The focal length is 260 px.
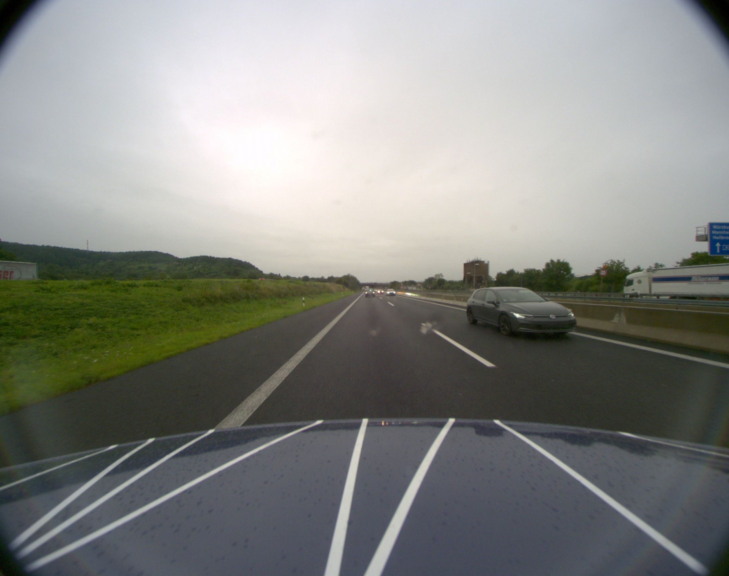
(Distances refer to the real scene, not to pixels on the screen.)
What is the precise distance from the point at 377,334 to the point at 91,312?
10.6 meters

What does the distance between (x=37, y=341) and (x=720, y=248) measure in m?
51.1

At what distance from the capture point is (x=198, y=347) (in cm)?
791

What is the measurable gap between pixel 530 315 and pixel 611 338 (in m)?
2.11

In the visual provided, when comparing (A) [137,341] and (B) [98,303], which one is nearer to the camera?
(A) [137,341]

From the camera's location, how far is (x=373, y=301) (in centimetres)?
3221

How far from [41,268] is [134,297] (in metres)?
32.3

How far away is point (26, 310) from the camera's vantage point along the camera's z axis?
329 inches

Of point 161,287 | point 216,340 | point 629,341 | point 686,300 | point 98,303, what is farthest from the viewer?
point 686,300

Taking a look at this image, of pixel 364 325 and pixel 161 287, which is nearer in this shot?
pixel 364 325

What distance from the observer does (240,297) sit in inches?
783

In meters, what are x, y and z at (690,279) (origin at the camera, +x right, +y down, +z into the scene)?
(31.63, -1.11, 24.94)

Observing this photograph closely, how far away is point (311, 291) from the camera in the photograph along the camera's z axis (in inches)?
1723

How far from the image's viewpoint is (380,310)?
19.1 m

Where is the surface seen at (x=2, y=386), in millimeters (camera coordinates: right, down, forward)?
(-6957, 1826, 4901)

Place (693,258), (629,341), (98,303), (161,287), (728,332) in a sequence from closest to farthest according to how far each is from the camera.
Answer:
(728,332) → (629,341) → (98,303) → (161,287) → (693,258)

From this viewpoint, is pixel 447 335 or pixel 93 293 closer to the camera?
pixel 447 335

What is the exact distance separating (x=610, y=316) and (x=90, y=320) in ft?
56.3

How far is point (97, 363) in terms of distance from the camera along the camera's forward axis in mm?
6296

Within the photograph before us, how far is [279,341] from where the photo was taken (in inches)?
337

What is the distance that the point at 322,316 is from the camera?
15935 mm

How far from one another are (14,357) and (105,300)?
5871mm

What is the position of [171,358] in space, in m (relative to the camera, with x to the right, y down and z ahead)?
(-4.96, 1.73, 6.54)
